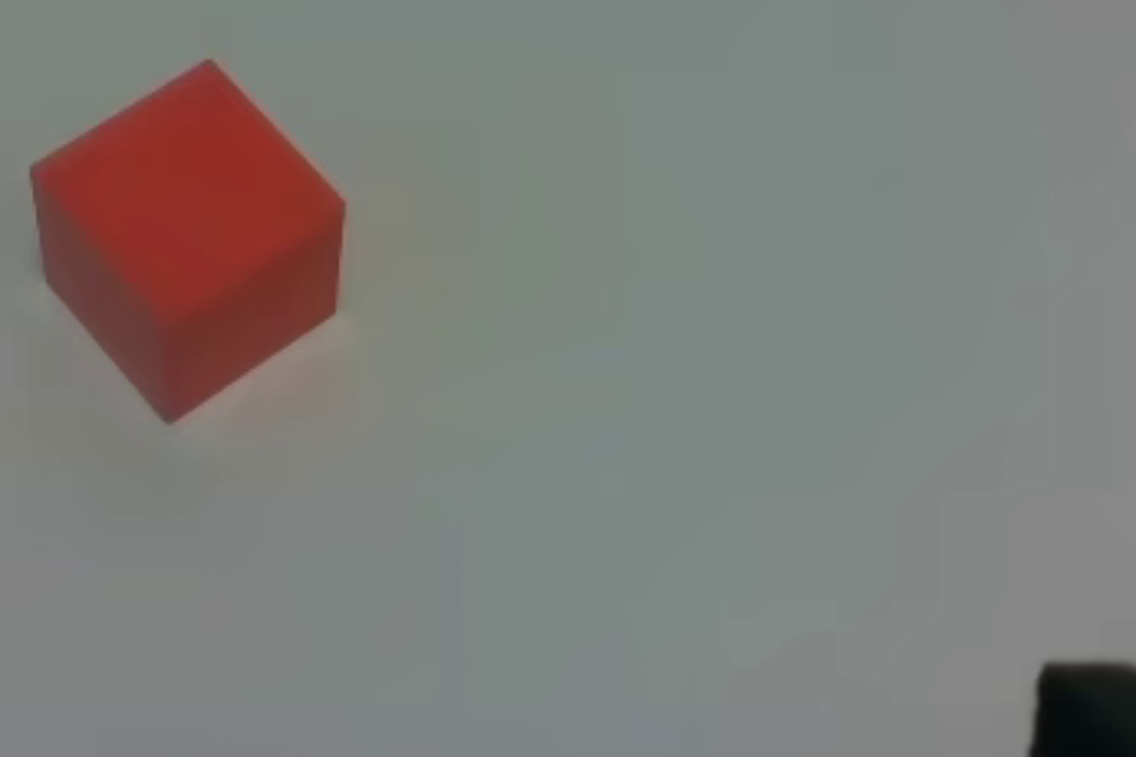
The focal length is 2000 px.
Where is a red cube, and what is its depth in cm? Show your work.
Location: (189, 241)
Opposite edges: (112, 119), (271, 353)
Span in pixels = √((271 - 112)² + (353 - 119)²) = 283 px
Real span ≈ 5.0 cm
Depth = focal length · real span / span in pixels = 2000 · 5.0 / 283 = 35.3 cm
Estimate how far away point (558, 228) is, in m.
0.382
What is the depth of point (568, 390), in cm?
36.3
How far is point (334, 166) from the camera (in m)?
0.385
